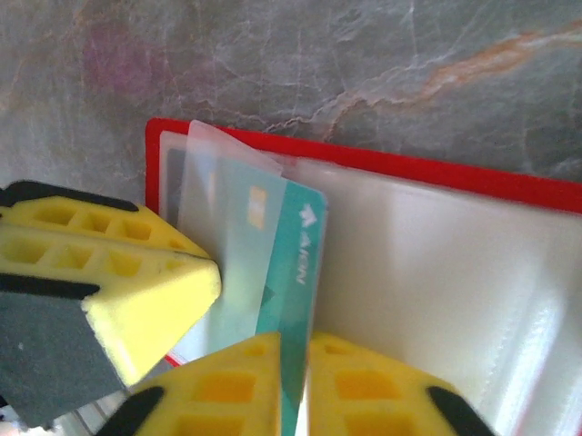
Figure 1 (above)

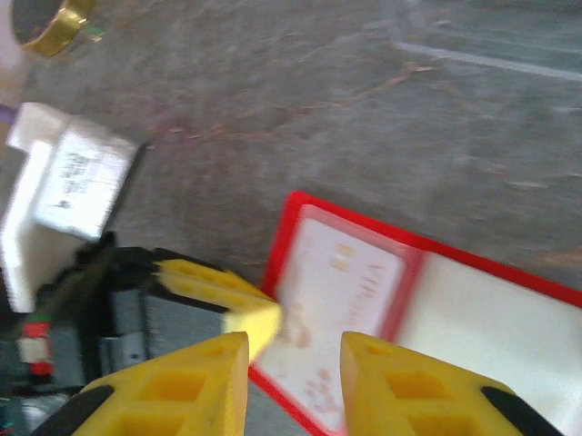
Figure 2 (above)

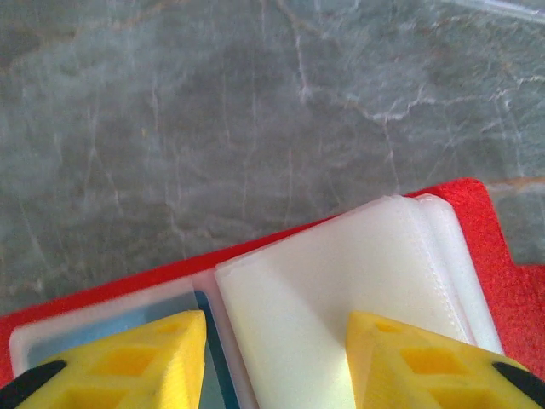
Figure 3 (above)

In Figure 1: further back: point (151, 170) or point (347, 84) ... point (151, 170)
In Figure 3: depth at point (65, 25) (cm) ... 11.7
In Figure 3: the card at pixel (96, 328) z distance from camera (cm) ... 10.2
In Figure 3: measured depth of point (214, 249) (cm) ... 10.6
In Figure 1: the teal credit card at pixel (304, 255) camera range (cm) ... 9.2
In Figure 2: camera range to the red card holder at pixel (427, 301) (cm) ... 14.3
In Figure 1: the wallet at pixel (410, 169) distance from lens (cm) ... 8.1
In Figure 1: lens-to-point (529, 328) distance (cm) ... 6.7
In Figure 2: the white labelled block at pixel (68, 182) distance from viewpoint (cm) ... 12.2
